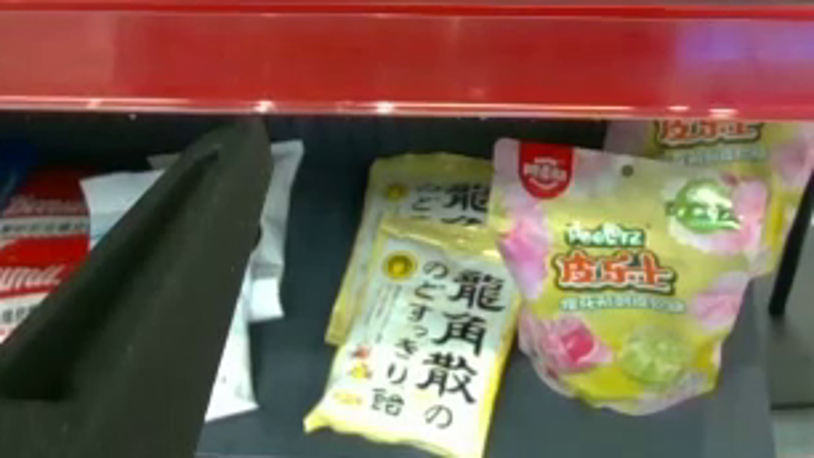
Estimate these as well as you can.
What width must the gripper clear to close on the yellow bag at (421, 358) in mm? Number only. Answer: 119
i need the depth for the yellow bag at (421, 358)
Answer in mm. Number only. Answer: 638
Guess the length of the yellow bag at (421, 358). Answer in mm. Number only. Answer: 175
